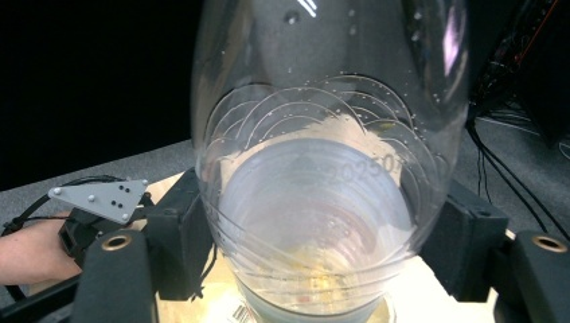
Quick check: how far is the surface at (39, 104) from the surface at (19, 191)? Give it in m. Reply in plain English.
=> Just about 0.50 m.
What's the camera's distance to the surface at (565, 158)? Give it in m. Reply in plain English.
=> 1.48 m or so.
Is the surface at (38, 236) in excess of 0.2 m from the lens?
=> Yes.
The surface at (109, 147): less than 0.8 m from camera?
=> No.
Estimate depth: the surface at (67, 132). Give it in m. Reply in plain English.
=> Roughly 1.10 m.
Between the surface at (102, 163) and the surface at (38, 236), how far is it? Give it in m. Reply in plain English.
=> About 1.07 m, straight-line.
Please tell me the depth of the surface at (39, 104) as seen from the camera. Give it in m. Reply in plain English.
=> Roughly 1.00 m.
